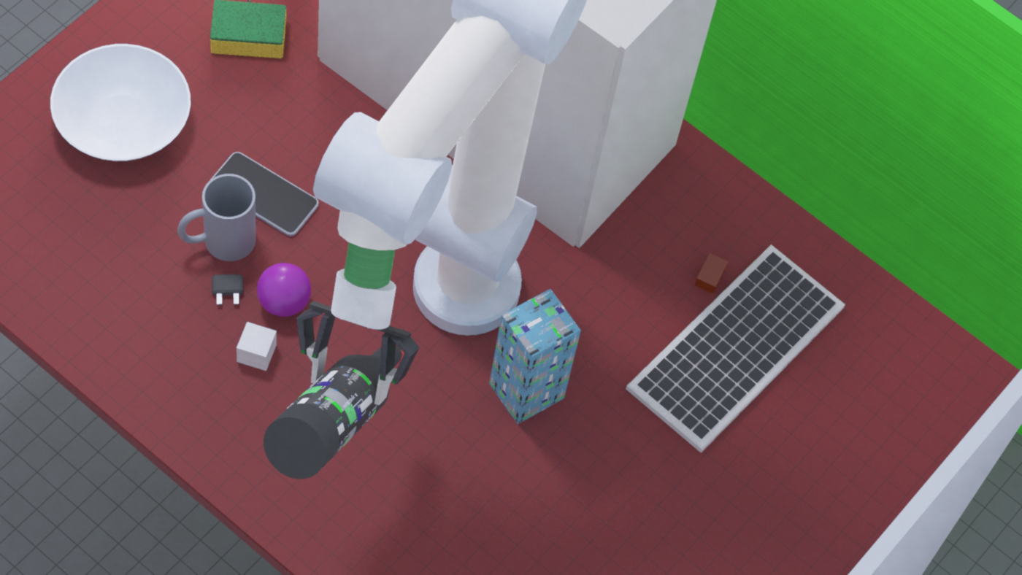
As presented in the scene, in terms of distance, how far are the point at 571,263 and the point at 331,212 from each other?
1.083ft

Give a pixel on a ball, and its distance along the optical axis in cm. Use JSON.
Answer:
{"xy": [284, 290], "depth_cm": 299.1}

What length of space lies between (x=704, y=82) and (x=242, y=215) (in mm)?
1093

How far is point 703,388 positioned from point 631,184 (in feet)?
1.03

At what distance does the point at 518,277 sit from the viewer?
3.07 m

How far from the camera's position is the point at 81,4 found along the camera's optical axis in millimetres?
4135

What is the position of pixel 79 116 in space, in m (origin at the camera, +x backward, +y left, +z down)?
(-3.153, 0.587, -0.233)

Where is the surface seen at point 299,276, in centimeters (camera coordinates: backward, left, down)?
(-300.5, 27.4, -1.4)

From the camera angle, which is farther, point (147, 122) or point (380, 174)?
point (147, 122)

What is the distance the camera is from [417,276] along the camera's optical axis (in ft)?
10.02

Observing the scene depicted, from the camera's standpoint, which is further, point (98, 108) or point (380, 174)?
point (98, 108)

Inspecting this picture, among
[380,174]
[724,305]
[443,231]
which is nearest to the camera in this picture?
[380,174]

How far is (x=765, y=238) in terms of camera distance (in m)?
3.17

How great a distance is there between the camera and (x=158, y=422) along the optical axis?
295.8 centimetres

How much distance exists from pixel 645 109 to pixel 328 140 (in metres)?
0.47

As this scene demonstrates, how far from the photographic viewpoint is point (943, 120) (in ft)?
11.32

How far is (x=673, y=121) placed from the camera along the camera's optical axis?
3.13m

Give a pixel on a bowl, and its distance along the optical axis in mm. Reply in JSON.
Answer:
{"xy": [120, 102], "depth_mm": 3177}

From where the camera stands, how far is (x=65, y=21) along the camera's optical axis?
13.500ft
